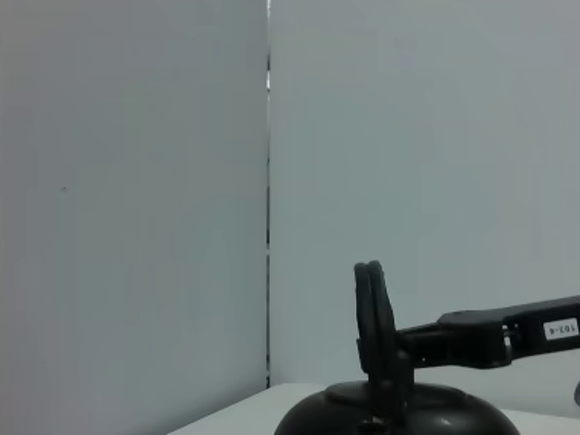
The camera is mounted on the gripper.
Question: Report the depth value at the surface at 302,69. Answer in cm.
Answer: 91.6

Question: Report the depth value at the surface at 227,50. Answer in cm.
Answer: 84.8

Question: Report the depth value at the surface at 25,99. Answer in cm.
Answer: 60.3

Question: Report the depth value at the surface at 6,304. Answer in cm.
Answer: 59.2

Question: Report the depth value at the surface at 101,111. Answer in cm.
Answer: 67.7

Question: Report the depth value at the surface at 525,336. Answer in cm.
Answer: 48.7

